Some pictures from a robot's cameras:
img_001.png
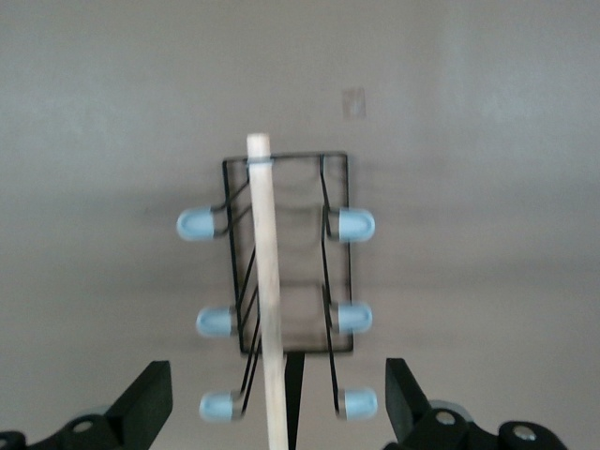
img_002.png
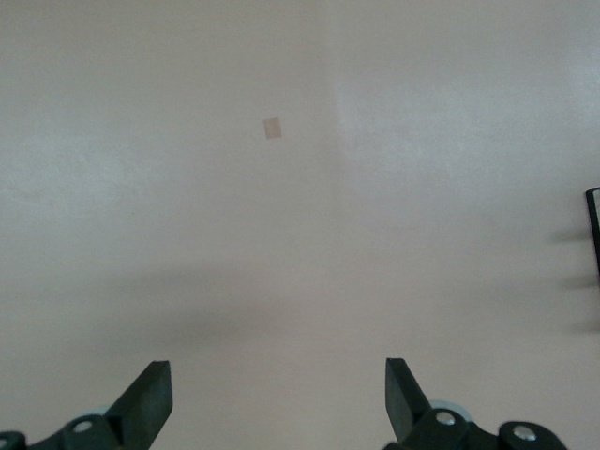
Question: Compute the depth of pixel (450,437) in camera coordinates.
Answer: 9.6 centimeters

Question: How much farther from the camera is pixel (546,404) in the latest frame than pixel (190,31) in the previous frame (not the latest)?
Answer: 21.9 centimeters

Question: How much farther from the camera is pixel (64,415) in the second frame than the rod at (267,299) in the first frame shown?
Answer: 36.5 centimeters

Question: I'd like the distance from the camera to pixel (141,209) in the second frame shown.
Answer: 55.8 centimeters

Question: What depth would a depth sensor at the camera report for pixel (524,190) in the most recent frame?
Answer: 55.1 centimeters

